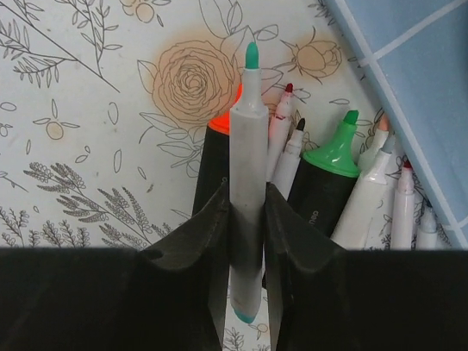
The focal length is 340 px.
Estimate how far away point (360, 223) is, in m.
0.15
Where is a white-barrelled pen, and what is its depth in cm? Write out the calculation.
Position in the image: (247, 153)
Edges: (229, 182), (266, 183)
Size in the image = √((266 - 229)² + (183 - 182)²) = 37 px
True size ≈ 1.2 cm
Distance from the camera = focal length × true size / size in the image = 340 × 1.2 / 37 = 11.0 cm
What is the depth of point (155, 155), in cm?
16.8
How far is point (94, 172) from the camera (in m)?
0.17
